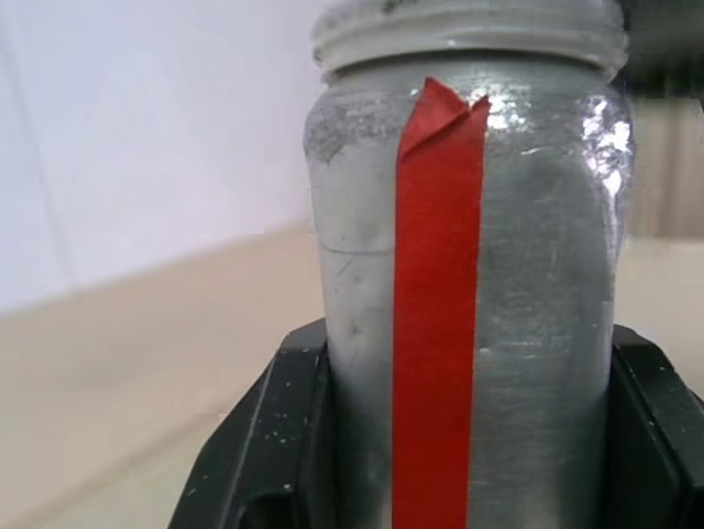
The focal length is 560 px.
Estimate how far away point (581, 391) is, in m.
0.07
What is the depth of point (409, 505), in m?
0.07
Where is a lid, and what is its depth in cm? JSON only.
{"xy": [519, 13], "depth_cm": 5.9}
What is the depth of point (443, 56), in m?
0.06
